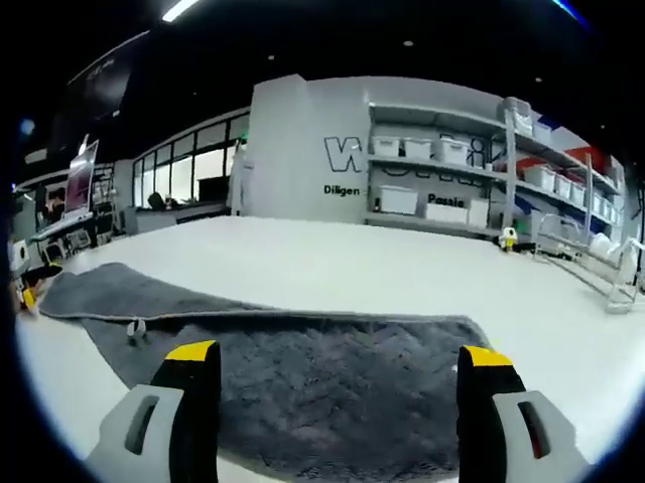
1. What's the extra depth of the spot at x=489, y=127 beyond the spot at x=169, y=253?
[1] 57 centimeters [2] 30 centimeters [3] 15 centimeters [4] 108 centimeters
4
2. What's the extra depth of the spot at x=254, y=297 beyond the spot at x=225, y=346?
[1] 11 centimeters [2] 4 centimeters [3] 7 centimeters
1
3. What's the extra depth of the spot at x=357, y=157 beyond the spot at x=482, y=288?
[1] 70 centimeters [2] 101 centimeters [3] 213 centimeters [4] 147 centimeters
3
